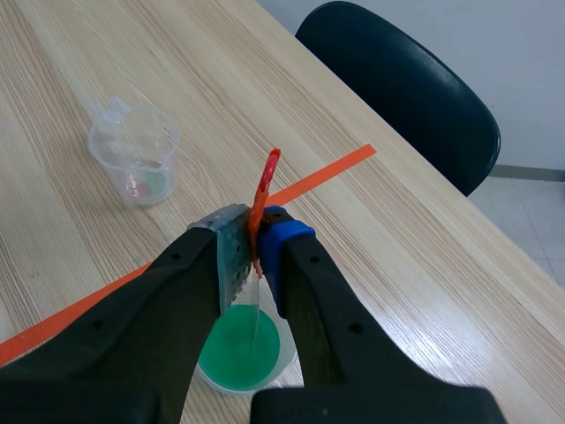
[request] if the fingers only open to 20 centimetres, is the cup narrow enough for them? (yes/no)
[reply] Yes.
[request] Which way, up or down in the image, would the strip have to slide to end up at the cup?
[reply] Up.
